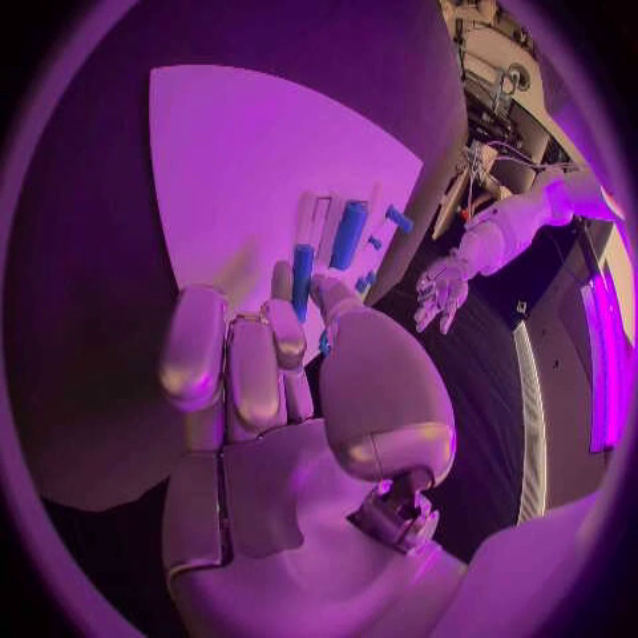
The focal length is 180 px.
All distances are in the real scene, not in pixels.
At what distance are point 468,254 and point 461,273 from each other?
0.038 meters

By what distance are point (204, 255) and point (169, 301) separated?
37 mm

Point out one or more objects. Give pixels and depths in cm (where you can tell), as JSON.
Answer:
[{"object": "slim blue bar", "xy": [302, 273]}, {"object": "block", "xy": [350, 233], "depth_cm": 16.9}]

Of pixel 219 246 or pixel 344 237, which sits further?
pixel 344 237

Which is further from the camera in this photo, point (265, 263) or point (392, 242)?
point (392, 242)

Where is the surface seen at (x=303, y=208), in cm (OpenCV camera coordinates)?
(-1.0, -7.7, 14.6)

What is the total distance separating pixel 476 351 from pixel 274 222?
179.8 cm

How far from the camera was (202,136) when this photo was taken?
0.065 meters

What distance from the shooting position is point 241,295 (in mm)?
151

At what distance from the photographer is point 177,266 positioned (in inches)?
3.71

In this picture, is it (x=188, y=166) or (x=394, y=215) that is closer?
(x=188, y=166)

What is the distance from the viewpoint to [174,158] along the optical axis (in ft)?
0.200

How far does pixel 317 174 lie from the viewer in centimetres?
13.4

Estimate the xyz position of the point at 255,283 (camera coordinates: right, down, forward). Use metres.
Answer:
(-0.054, -0.025, 0.157)

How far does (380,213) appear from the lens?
24.4cm

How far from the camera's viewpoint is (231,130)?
74mm

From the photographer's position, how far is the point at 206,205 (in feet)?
0.292

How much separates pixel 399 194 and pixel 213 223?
28.9 centimetres
